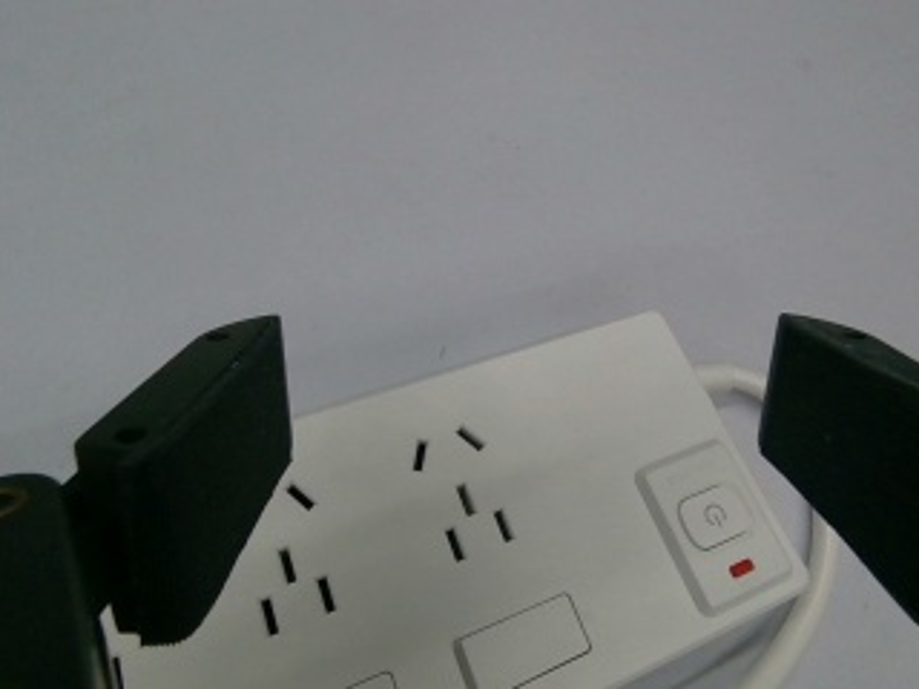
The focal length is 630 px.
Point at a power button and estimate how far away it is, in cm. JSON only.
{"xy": [716, 518], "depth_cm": 16.0}
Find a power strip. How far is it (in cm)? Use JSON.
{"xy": [518, 538], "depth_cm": 15.3}
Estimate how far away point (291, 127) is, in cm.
23.5
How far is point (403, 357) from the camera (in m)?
0.20
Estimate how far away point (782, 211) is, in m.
0.25
